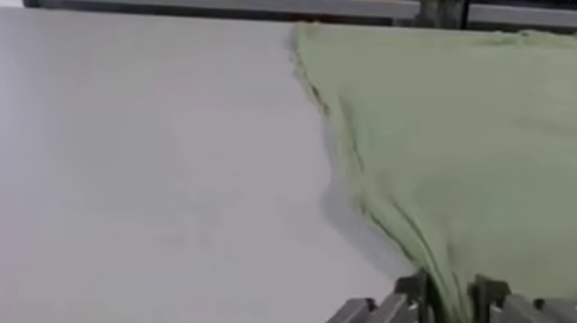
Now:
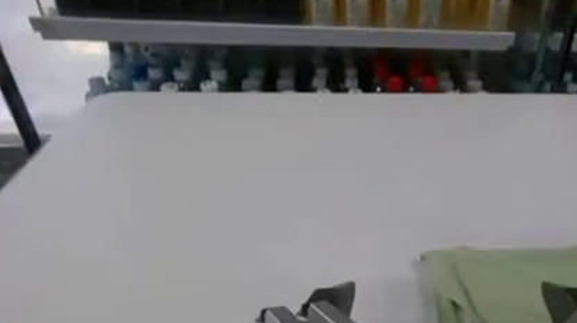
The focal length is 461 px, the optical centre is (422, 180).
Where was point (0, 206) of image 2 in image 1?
out of view
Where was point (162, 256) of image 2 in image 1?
[19, 109]
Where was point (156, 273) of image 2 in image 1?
[11, 118]
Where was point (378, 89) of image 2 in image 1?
hidden
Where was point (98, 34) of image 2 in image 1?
out of view
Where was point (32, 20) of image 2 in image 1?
out of view
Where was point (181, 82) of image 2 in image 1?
hidden
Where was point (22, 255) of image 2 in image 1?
out of view
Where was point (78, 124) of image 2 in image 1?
out of view
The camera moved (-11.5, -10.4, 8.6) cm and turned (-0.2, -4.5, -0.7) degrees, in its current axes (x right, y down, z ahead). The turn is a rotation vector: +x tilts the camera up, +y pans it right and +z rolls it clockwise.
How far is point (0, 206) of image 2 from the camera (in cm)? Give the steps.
In image 1: out of view, so can't triangulate
Depth ≈ 29.8 cm
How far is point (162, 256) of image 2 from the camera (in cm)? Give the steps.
In image 1: (19, 109)
Lens distortion: too large to triangulate
Depth ≈ 27.7 cm
